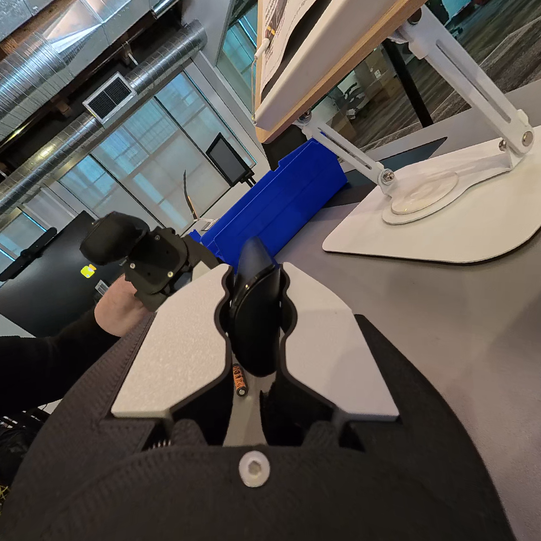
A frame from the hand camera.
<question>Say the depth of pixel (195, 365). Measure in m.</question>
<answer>Somewhere near 0.071 m.</answer>
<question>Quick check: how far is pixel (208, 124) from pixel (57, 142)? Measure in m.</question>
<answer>Close to 2.495 m.</answer>
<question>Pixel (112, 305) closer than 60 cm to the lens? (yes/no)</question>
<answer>Yes.</answer>
